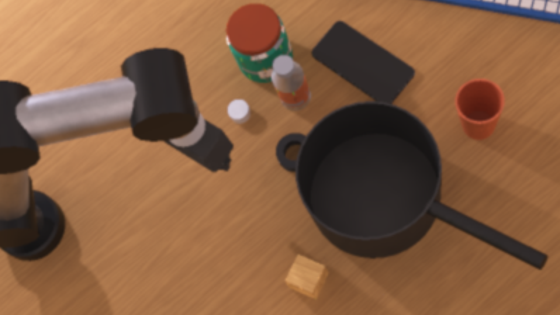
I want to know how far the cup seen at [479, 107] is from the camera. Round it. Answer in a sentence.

The camera sees the cup seen at [479, 107] at a depth of 1.5 m.

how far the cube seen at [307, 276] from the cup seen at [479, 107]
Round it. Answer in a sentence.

A string stretched from the cube seen at [307, 276] to the cup seen at [479, 107] would measure 0.4 m.

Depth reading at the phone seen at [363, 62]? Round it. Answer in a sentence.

Seen from the camera, the phone seen at [363, 62] lies at a depth of 1.6 m.

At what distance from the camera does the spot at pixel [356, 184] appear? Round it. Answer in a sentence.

The distance between the lens and the spot at pixel [356, 184] is 1.5 m.

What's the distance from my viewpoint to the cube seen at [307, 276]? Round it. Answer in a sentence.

The cube seen at [307, 276] is at a depth of 1.4 m.

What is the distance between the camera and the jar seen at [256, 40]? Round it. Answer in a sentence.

Along the camera's viewing axis, the jar seen at [256, 40] is 1.5 m out.

